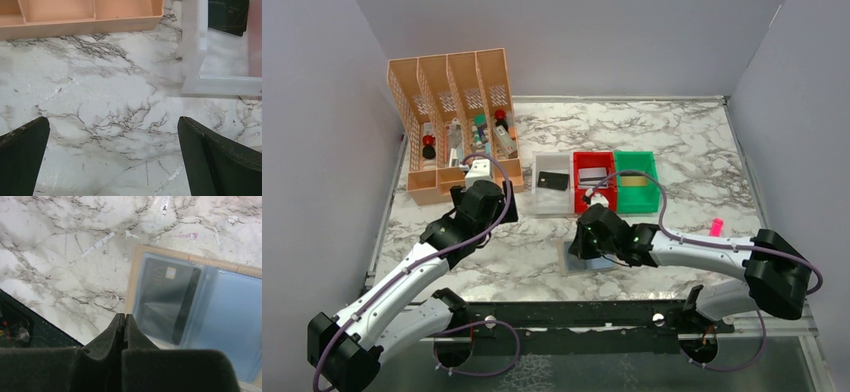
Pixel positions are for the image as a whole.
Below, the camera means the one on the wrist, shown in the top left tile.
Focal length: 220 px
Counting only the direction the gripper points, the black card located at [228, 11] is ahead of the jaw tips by 21.1 cm.
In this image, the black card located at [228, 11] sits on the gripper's right.
